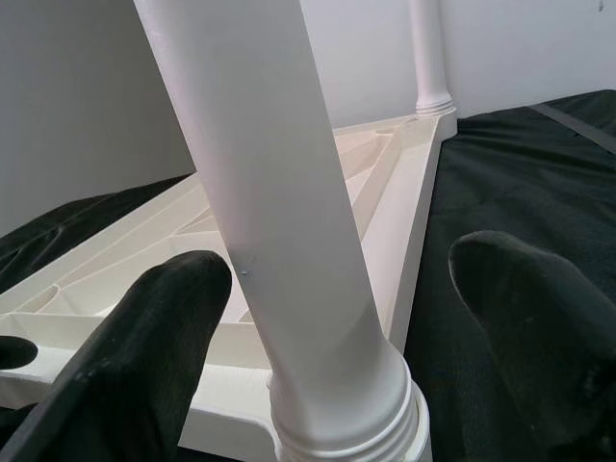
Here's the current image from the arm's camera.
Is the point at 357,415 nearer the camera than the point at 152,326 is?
No
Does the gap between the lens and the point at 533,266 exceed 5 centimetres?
Yes
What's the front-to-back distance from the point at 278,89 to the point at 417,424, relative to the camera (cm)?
2.3 centimetres
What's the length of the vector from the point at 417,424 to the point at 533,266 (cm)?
6.0 centimetres
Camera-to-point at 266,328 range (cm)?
10.0 centimetres
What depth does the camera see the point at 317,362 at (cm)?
10.0 centimetres
